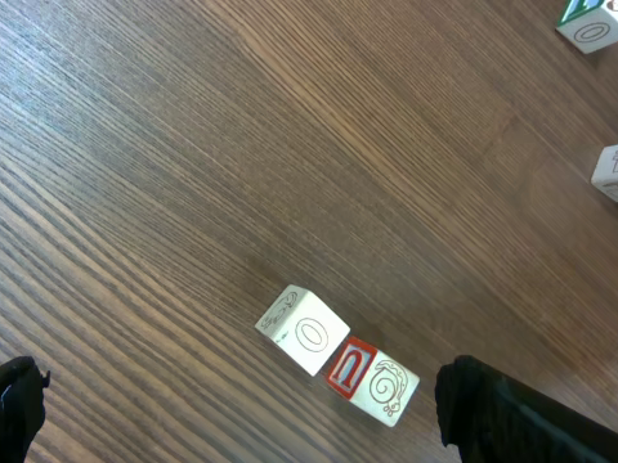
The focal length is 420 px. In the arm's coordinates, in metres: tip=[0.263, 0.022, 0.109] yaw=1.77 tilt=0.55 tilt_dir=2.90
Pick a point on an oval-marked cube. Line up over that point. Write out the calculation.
Oval-marked cube: at (599, 21)
Where the gripper would land: (184, 306)
Gap right in the picture: about 0.254 m
Gap up in the picture: about 0.175 m
Picture right, in the arm's axes = (cos(yaw), sin(yaw)) = (cos(1.77), sin(1.77)) = (-0.198, 0.980)
Picture up, in the arm's axes = (-sin(yaw), cos(yaw)) = (-0.980, -0.198)
Move = gap right * picture right + gap up * picture up = 0.254 * (-0.198, 0.980) + 0.175 * (-0.980, -0.198) = (-0.222, 0.214) m
New position = tip + move = (0.263, 0.022) + (-0.222, 0.214) = (0.041, 0.236) m
Length of the move = sqrt((-0.222)^2 + 0.214^2) = 0.308 m
Lined up before the move (within 0.02 m)? 0.308 >= 0.02, so no
